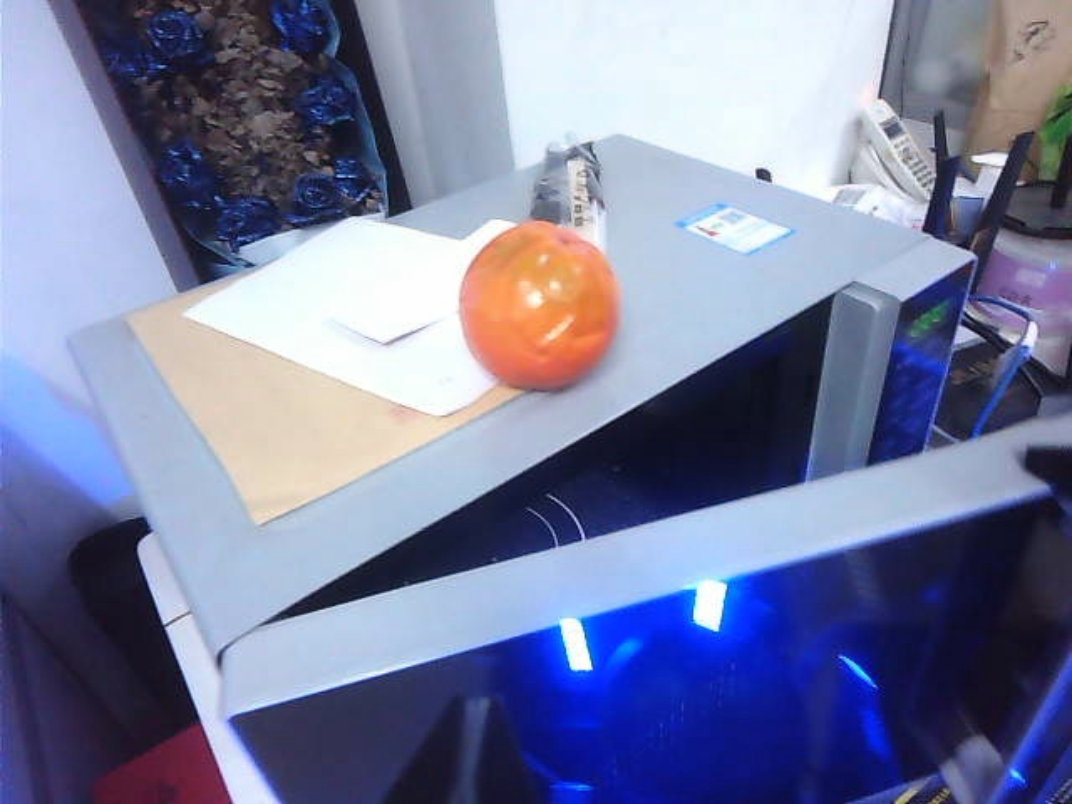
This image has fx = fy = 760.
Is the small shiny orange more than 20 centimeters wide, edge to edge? nope
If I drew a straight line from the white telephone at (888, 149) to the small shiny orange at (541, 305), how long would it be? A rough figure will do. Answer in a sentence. Measured in 3D, the distance from the white telephone to the small shiny orange is 87 centimeters.
